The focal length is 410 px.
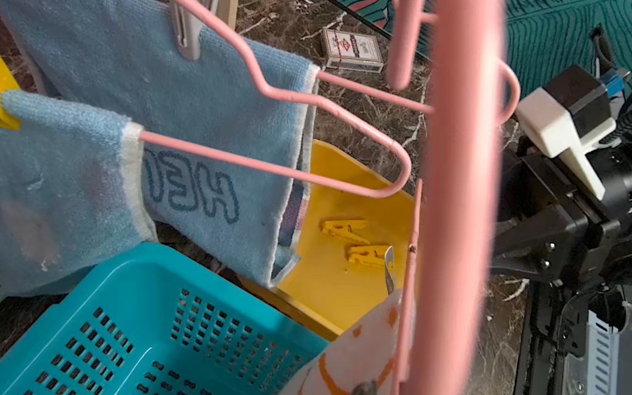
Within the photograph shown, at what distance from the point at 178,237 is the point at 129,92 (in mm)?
175

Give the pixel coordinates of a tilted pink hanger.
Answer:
(462,131)

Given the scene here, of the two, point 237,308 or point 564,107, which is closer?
point 564,107

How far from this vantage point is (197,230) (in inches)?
13.66

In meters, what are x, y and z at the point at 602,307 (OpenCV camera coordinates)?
(0.379, 0.137, 0.497)

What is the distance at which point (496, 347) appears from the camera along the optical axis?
0.448m

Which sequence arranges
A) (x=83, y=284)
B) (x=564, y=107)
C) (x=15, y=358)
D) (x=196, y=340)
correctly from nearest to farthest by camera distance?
(x=564, y=107), (x=15, y=358), (x=83, y=284), (x=196, y=340)

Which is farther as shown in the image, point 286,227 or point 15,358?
point 286,227

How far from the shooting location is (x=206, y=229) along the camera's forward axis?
0.344m

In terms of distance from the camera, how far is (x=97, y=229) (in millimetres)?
242

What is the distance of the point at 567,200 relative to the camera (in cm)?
26.1

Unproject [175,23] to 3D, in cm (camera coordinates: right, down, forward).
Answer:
(-7.5, -9.1, 23.4)

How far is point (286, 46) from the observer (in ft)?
1.939

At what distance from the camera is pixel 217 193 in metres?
0.326

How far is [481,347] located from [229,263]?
11.63 inches

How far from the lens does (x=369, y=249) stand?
0.449 m

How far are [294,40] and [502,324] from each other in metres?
0.458

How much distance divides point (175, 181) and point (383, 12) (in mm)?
543
